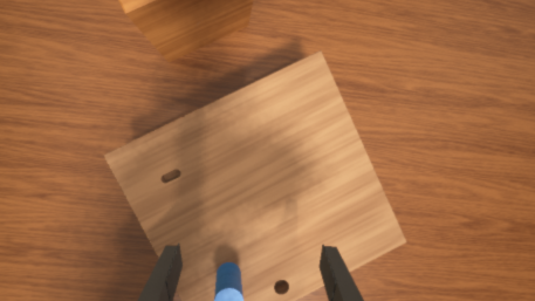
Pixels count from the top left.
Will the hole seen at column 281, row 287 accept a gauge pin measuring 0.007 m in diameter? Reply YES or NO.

YES.

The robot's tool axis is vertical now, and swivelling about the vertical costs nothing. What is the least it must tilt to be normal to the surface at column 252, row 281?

0 deg.

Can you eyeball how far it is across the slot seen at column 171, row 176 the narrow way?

0.005 m.

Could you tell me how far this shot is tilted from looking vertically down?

10 deg.

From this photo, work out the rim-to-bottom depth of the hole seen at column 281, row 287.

0.010 m.

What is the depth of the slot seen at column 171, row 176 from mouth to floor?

0.008 m.

